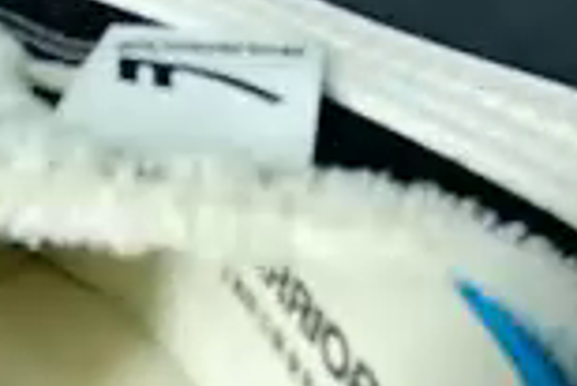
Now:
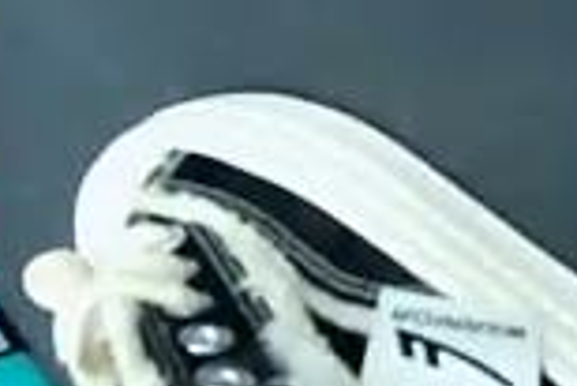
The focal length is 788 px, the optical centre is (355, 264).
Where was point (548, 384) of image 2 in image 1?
[340, 105]
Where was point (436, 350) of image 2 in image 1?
[169, 71]
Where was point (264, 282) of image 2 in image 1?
out of view
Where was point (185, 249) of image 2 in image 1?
out of view
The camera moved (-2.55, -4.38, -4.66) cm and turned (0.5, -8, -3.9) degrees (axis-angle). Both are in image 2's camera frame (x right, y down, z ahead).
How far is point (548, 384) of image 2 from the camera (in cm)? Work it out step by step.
Same point in image 1: (340, 105)
Lens distortion: too large to triangulate
Depth ≈ 15.6 cm
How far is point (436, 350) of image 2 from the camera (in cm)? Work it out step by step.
Same point in image 1: (169, 71)
Lens distortion: too large to triangulate
Depth ≈ 15.6 cm
